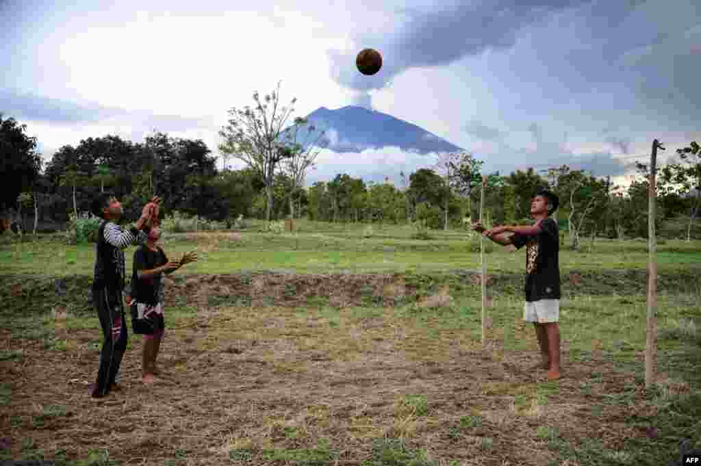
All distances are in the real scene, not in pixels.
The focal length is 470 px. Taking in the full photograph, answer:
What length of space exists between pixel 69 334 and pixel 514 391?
7.59 m

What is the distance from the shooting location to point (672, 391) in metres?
5.12

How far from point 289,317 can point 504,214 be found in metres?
31.3

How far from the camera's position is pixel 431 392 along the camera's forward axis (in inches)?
218

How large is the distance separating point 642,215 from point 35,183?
44.7 metres

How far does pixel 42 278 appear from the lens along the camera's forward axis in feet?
37.7

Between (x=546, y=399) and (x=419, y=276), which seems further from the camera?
(x=419, y=276)

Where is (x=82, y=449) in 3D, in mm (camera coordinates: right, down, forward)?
(-2359, 1910, 4105)

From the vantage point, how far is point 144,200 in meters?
35.9

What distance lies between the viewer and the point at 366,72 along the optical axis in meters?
8.88

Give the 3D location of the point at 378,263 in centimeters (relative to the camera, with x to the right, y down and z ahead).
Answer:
(96, 105, 1622)

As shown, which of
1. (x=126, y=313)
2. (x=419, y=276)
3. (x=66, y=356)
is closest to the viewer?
(x=66, y=356)

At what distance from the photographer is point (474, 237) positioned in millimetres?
24859

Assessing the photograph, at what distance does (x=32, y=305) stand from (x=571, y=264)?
16.7m

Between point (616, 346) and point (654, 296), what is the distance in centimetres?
253

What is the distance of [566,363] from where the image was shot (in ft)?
21.9

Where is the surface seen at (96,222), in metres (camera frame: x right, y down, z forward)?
(-11.92, -0.48, 21.86)

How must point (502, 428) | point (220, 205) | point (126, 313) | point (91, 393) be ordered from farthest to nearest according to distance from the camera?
point (220, 205) > point (126, 313) > point (91, 393) > point (502, 428)

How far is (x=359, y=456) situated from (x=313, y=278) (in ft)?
28.9

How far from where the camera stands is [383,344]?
7992 mm

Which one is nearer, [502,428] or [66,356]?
[502,428]

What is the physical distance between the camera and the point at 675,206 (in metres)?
35.4

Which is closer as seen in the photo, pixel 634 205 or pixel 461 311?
pixel 461 311
